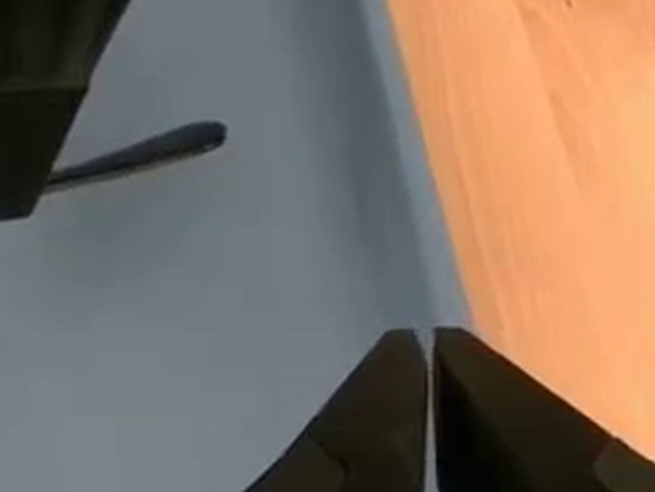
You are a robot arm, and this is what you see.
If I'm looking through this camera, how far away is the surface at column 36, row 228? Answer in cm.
about 24.9 cm
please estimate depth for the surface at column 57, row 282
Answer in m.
about 0.242 m
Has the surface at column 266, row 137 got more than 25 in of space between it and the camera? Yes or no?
no
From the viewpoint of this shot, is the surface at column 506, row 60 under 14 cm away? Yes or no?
no
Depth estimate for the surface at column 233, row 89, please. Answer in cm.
about 27.6 cm
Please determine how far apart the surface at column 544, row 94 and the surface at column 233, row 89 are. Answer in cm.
about 10.6 cm
